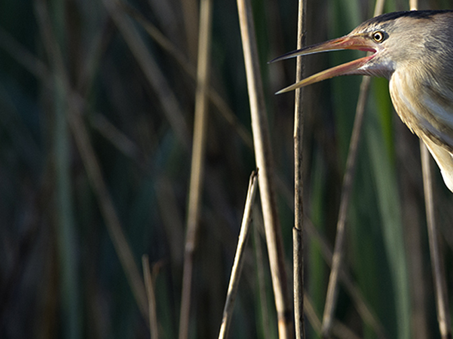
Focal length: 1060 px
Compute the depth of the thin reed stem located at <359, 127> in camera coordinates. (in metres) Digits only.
0.78
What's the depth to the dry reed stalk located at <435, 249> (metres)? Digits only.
0.77
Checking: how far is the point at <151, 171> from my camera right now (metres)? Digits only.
1.01
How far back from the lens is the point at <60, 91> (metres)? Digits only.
0.94
